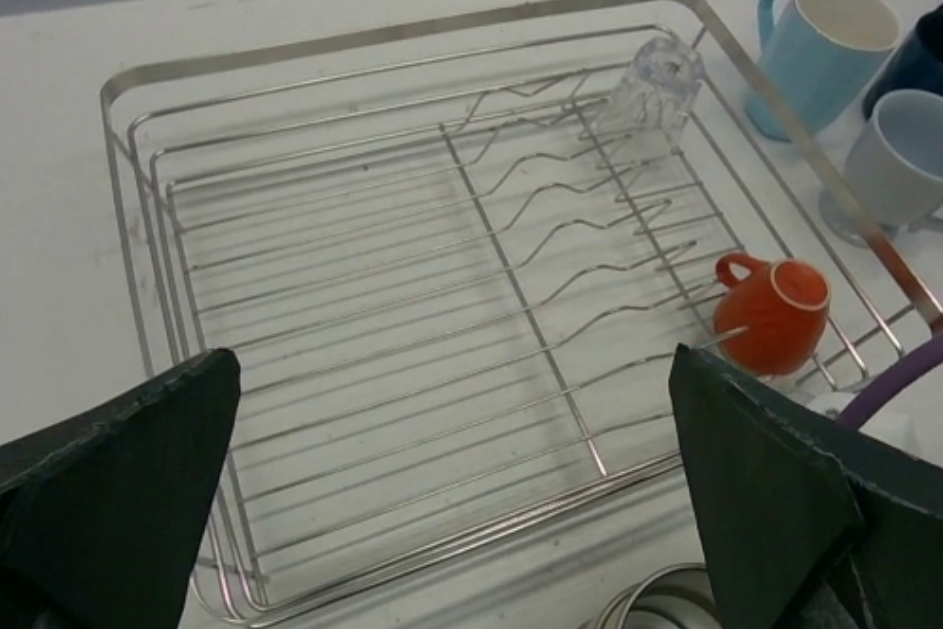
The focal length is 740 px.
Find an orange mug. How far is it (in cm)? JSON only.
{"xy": [782, 298], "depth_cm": 43.1}
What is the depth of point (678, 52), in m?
0.515
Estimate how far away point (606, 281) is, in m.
0.518
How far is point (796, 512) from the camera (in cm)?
9.6
